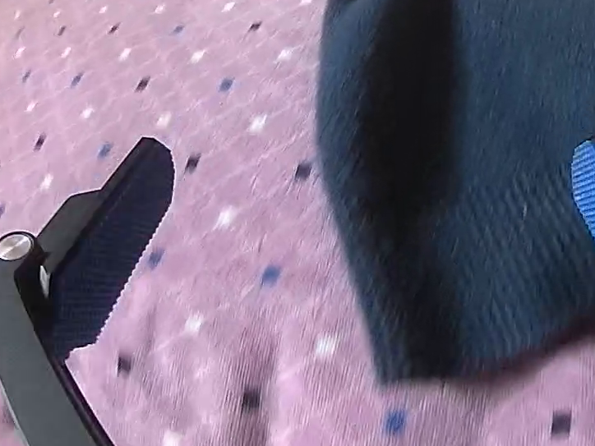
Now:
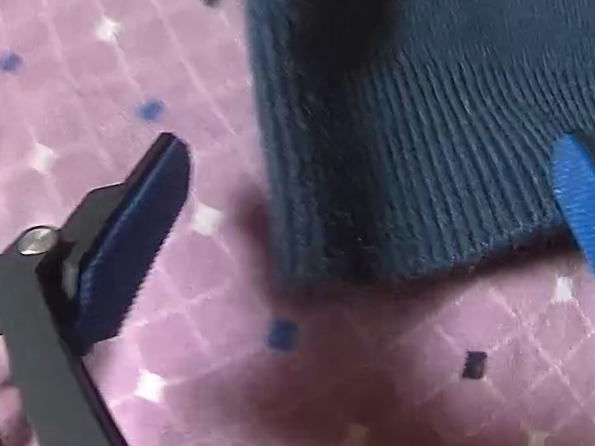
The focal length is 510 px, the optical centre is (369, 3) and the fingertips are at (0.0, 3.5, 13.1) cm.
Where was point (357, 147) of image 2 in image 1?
[431, 272]
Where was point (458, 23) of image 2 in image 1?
[511, 138]
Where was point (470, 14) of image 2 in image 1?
[520, 126]
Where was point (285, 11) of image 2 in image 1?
[353, 179]
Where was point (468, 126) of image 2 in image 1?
[530, 228]
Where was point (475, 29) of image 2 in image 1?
[527, 138]
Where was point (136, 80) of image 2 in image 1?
[254, 254]
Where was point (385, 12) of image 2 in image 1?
[443, 151]
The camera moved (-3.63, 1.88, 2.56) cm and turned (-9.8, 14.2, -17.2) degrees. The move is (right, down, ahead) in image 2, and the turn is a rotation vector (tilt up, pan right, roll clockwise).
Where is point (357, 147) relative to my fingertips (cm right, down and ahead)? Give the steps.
Same point in image 1: (431, 272)
Lens distortion: significant, but it mostly cancels in the depth
Corrected for the turn = (431, 272) rotated by (9.8, -14.2, 17.2) degrees = (240, 161)
Shift in x = 240 - 357 = -117 px
Pixels from centre = 240 - 369 = -129 px
Depth = (focal length * move right - pixels from centre * move ahead) / shift = (510 * (-3.63) - (-129) * 2.56) / (-117) = (-1851.3 - (-330.24)) / (-117) = -1521.06 / (-117) = 13.0 cm
Right of the camera = (x - centre x) * depth / focal length = (357 - 369) * 13.0 / 510 = -0.3 cm
Down from the camera = (y - centre y) * depth / focal length = (147 - 3) * 13.0 / 510 = 3.7 cm
Offset = (right, down, depth) - fingertips = (-0.3, 3.7, 13.0) - (0.0, 3.5, 13.1) = (-0.3, 0.2, -0.1) cm
Between the fingers? yes
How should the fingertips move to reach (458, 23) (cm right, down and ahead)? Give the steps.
Same point in image 1: (511, 138)
Lens distortion: small
Corrected for the turn = (511, 138) rotated by (9.8, -14.2, 17.2) degrees = (350, 61)
Shift in x = 350 - 458 = -108 px
Pixels from centre = 350 - 369 = -19 px
Depth = (focal length * move right - pixels from centre * move ahead) / shift = (510 * (-3.63) - (-19) * 2.56) / (-108) = (-1851.3 - (-48.64)) / (-108) = -1802.66 / (-108) = 16.7 cm
Right of the camera = (x - centre x) * depth / focal length = (458 - 369) * 16.7 / 510 = 2.9 cm
Down from the camera = (y - centre y) * depth / focal length = (23 - 3) * 16.7 / 510 = 0.7 cm
Offset = (right, down, depth) - fingertips = (2.9, 0.7, 16.7) - (0.0, 3.5, 13.1) = (2.9, -2.8, 3.6) cm
Between the fingers? no
